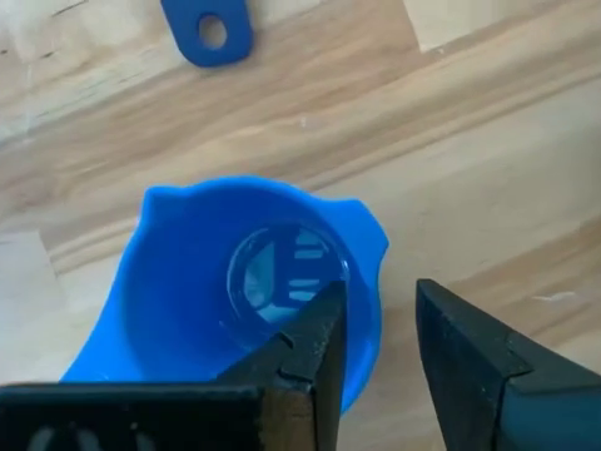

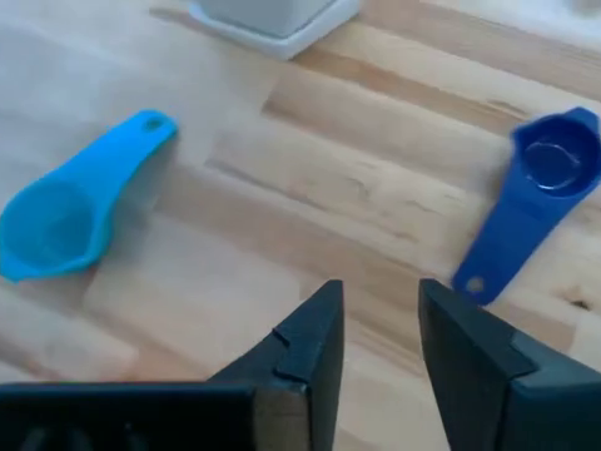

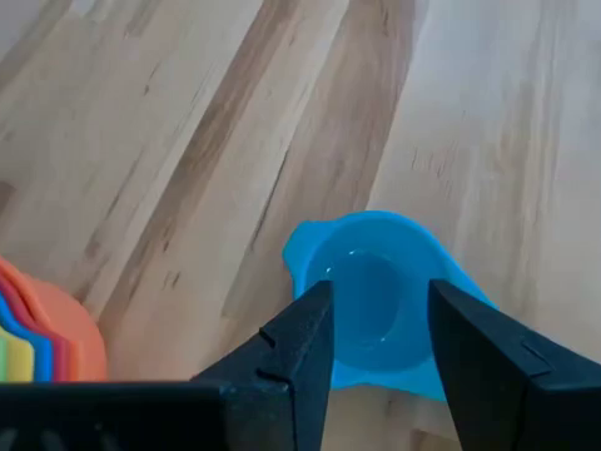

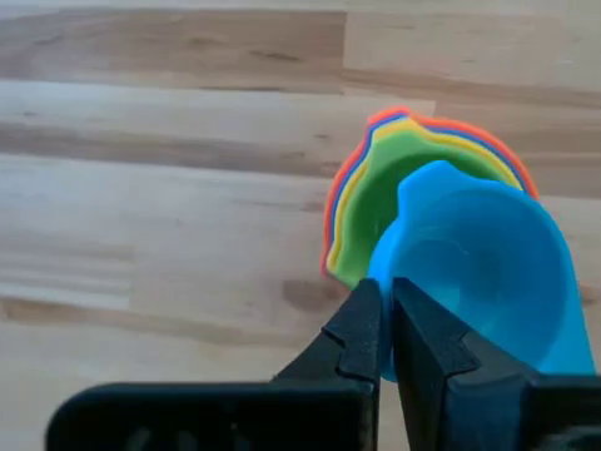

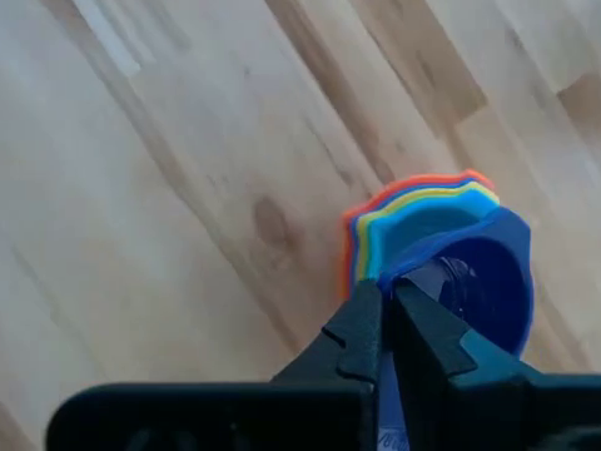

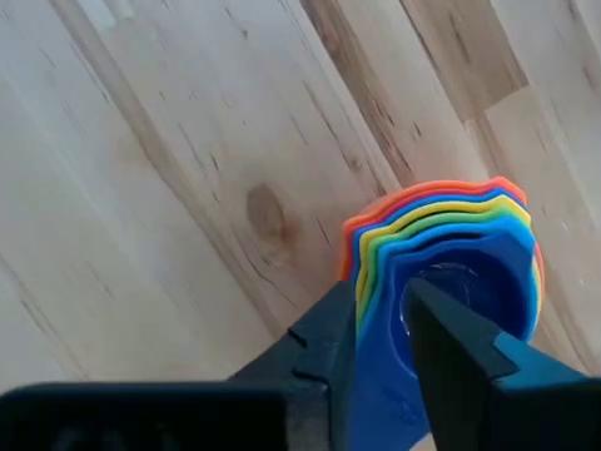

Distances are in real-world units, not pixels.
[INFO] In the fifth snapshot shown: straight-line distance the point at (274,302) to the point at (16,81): 17 centimeters
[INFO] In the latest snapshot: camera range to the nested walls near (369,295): 14 centimeters
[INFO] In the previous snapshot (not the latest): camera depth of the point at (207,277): 22 centimeters
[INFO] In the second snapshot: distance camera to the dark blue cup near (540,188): 23 centimeters
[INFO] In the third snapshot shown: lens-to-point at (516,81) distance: 22 centimeters
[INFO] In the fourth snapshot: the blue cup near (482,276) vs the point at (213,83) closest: the blue cup near (482,276)
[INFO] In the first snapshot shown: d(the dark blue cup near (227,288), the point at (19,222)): 10 centimeters
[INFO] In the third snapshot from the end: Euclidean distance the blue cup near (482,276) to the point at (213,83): 18 centimeters
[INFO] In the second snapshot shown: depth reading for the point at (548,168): 24 centimeters
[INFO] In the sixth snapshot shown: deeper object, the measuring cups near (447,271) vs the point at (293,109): the point at (293,109)
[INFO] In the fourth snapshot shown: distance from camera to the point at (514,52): 19 centimeters
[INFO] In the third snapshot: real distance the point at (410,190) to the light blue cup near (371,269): 5 centimeters
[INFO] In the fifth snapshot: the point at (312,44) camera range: 24 centimeters
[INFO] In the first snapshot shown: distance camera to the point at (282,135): 16 centimeters
